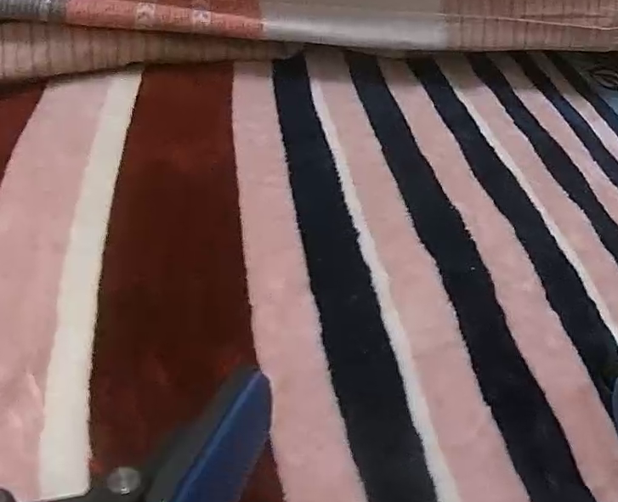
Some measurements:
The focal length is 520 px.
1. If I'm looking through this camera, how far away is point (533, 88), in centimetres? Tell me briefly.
In camera coordinates, point (533, 88) has a depth of 48.8 cm.
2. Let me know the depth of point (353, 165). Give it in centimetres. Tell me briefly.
Point (353, 165) is at a depth of 34.5 cm.
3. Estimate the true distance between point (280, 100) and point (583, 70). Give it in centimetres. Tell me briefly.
A string stretched from point (280, 100) to point (583, 70) would measure 41.5 cm.
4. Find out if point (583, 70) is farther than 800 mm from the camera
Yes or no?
no
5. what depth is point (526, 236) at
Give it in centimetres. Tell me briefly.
The distance from the camera to point (526, 236) is 31.7 cm.
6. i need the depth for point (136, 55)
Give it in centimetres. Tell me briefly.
From the viewpoint of this photo, point (136, 55) is 37.2 cm away.
